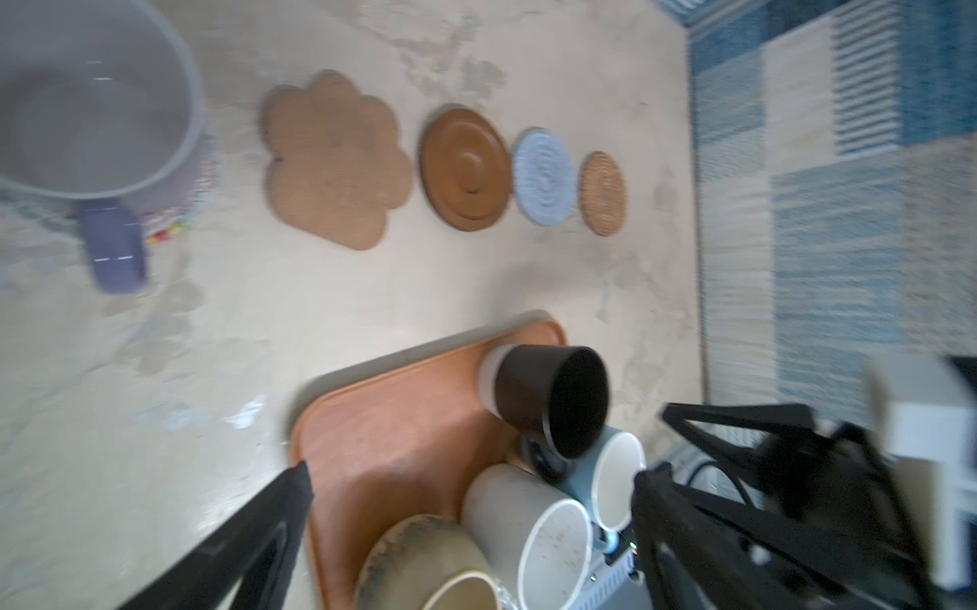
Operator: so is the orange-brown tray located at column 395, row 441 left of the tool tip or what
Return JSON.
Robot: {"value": true}
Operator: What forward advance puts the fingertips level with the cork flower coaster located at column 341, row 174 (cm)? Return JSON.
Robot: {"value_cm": 22.2}
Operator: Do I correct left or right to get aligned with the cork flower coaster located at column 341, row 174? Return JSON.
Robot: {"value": "left"}
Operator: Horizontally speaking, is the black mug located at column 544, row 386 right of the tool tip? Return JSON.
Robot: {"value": true}
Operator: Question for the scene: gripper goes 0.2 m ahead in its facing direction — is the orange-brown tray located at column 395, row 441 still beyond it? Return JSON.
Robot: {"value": false}
